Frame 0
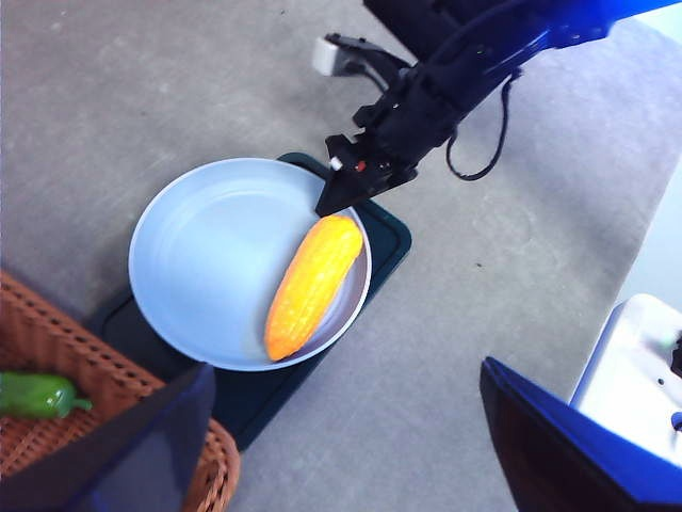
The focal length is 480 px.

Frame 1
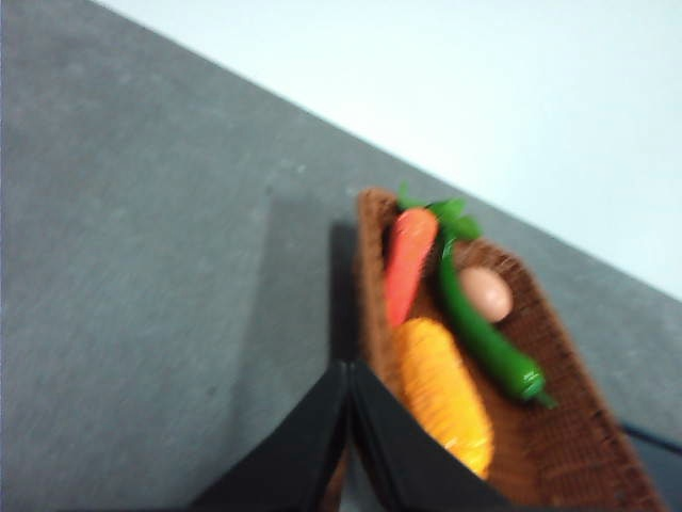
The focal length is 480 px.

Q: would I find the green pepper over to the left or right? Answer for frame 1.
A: Right.
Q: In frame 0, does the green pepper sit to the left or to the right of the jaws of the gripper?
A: Left.
